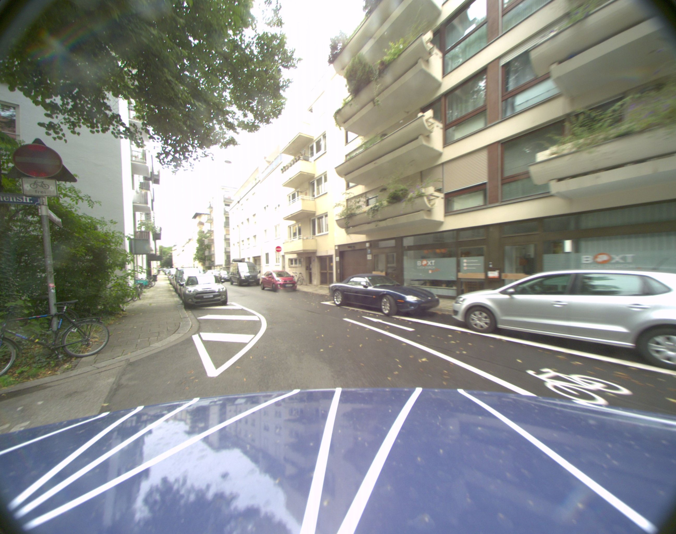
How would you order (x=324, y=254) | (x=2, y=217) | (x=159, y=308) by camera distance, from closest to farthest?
(x=2, y=217) → (x=159, y=308) → (x=324, y=254)

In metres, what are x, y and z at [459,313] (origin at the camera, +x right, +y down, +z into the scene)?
(2.84, 1.03, 5.62)

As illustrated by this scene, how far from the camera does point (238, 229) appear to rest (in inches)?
1578

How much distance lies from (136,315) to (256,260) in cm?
2445

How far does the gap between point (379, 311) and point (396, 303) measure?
825 millimetres

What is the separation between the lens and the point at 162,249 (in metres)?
30.4

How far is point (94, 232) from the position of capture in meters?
7.66

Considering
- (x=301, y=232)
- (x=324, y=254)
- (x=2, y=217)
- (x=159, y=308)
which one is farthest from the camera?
(x=301, y=232)

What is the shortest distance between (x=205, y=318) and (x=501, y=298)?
8.95 metres

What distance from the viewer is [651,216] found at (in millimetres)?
5601

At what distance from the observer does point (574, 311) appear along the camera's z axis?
4023 mm

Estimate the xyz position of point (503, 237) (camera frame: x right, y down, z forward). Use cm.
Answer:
(549, -107, 796)

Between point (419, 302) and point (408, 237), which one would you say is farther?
point (408, 237)

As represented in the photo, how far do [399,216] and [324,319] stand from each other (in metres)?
5.05

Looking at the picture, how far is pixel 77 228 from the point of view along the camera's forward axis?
6215 millimetres

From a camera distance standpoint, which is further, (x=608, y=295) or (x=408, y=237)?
(x=408, y=237)

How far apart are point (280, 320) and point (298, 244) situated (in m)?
10.8

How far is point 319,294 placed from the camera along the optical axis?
14.6m

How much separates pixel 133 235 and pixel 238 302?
9.18 m

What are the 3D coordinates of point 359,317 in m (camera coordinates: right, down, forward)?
(0.68, 1.58, 7.89)

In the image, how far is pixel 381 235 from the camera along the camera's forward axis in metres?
12.4

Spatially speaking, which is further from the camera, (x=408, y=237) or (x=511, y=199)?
(x=408, y=237)

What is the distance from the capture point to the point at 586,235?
6.35 metres
